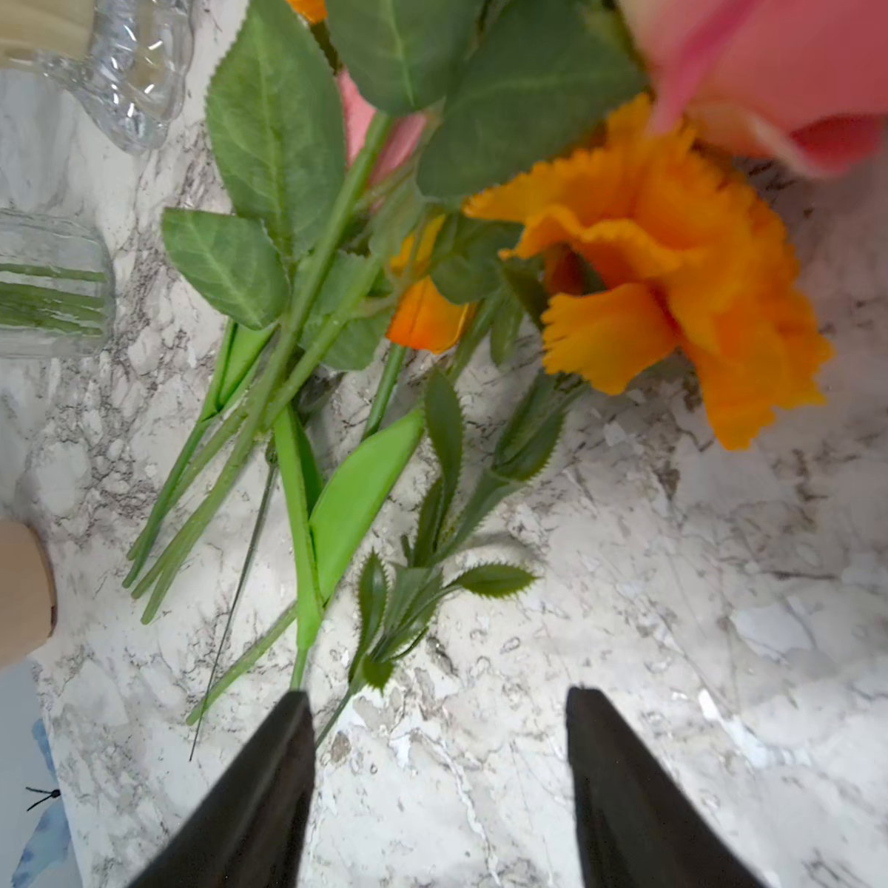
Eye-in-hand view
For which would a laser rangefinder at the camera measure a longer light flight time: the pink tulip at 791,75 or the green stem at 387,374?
the green stem
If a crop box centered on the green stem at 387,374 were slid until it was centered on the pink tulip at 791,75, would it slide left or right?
right
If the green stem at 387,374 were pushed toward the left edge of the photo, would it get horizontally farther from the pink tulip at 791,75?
yes
